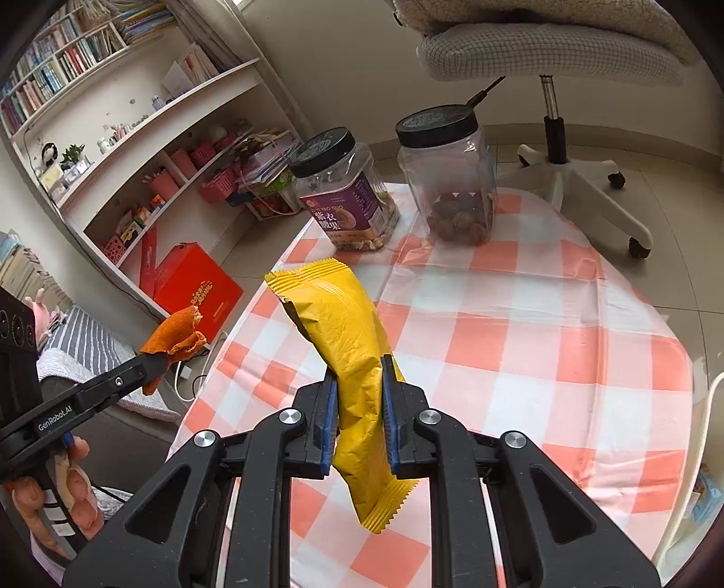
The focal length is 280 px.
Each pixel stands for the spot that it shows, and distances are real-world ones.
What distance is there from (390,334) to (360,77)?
43.73 inches

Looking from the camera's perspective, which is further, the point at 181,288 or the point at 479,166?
the point at 181,288

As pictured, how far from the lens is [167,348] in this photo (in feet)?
0.472

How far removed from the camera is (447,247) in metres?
0.343

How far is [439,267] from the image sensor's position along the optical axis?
1.078 feet

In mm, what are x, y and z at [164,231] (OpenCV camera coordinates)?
(-913, -300, 1035)

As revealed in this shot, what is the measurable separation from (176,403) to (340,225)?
2.437 feet

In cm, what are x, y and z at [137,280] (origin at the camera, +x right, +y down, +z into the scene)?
(-95.9, -6.5, 90.6)

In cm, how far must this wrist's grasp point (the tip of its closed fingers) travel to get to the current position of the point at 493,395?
15.4

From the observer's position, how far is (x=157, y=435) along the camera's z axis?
0.359m

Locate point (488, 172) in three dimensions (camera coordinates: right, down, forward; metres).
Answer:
(0.148, -0.144, 0.278)

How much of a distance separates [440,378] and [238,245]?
4.481 feet

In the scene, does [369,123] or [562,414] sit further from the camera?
[369,123]

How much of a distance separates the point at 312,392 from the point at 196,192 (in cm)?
143.5

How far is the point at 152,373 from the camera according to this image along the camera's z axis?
0.447ft

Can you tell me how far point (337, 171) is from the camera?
0.311m

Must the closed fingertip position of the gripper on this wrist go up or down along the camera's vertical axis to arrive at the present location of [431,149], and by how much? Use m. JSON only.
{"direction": "up", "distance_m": 0.186}

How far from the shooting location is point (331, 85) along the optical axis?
3.135 feet

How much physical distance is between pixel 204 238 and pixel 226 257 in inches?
6.43

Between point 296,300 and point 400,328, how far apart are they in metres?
0.213

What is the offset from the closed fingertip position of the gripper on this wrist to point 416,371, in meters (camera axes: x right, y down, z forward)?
(0.053, 0.038, 0.137)

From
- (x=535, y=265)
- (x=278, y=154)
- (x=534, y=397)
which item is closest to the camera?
(x=534, y=397)

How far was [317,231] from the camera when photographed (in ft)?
1.667

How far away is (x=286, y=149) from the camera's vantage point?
3.646ft

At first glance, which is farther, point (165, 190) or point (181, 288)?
point (165, 190)

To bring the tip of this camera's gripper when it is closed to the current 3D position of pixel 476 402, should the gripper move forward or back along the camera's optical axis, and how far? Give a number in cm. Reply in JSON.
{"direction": "forward", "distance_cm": 9.0}

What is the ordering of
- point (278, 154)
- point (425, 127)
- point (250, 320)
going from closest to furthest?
1. point (425, 127)
2. point (250, 320)
3. point (278, 154)
